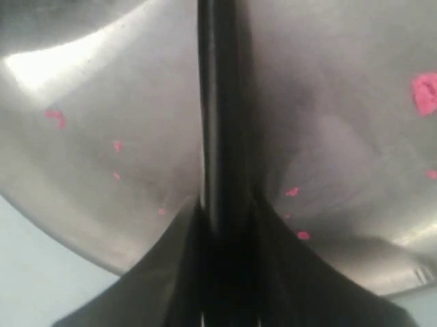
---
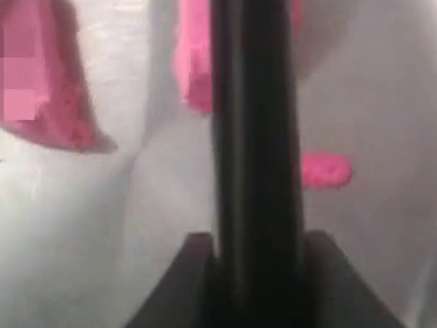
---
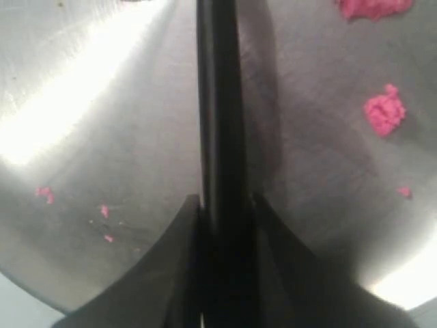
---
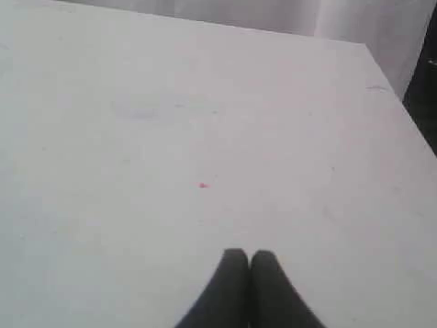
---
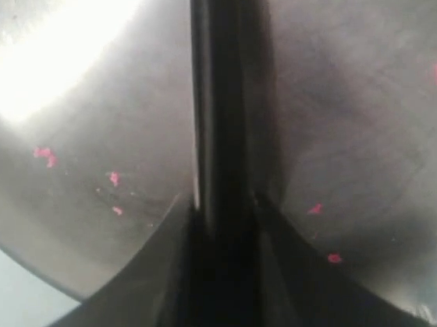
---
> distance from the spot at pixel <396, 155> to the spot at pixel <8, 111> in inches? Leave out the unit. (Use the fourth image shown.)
14.3
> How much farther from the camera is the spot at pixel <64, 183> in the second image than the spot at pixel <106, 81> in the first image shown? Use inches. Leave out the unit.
3.7
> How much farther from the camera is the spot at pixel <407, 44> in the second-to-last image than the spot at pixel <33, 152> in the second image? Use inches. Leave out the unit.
21.3
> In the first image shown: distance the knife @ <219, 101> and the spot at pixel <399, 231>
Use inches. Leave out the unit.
2.9
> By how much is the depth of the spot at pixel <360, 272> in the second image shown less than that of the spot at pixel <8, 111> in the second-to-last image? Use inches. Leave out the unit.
8.8
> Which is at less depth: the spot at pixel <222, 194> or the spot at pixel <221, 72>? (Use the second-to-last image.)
spot at pixel <222, 194>
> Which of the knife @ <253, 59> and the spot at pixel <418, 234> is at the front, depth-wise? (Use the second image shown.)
knife @ <253, 59>
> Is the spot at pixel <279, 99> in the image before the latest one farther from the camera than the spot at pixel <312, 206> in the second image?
Yes
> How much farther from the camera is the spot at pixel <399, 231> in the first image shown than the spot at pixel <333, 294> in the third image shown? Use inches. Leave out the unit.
2.1
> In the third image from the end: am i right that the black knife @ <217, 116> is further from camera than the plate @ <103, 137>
No
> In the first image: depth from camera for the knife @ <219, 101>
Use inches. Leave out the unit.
4.2
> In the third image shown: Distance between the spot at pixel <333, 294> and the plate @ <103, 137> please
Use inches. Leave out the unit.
3.9
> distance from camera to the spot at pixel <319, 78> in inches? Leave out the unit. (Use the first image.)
4.4
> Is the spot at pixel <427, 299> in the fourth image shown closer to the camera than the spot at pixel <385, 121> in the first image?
No
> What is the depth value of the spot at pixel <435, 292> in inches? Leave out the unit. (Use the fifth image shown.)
4.5
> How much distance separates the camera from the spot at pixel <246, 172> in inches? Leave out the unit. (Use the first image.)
4.3
